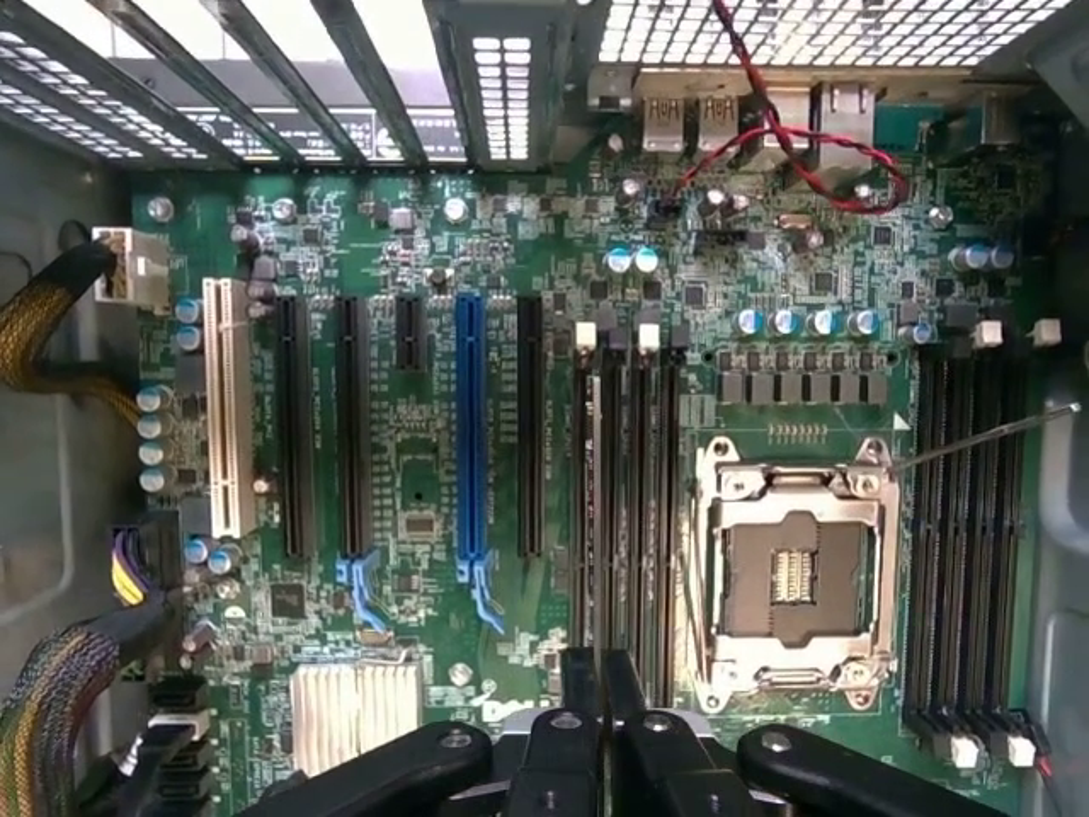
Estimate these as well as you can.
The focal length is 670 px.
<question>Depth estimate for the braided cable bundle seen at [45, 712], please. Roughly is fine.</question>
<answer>I'd estimate 16 cm.</answer>
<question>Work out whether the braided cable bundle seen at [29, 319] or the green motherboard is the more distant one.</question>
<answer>The green motherboard lies farther out.</answer>
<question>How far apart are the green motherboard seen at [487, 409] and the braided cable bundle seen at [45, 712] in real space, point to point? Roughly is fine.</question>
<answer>About 15 cm, straight-line.</answer>
